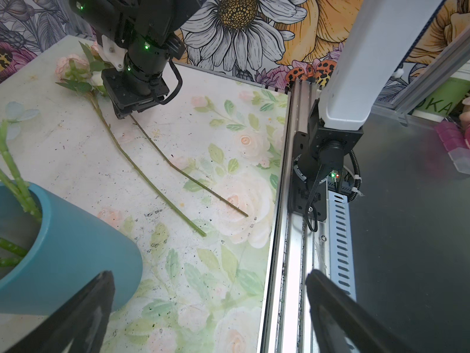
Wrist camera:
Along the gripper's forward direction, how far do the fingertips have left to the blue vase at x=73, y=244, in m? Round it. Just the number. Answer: 0.05
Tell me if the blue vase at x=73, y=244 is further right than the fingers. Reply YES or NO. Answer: NO.
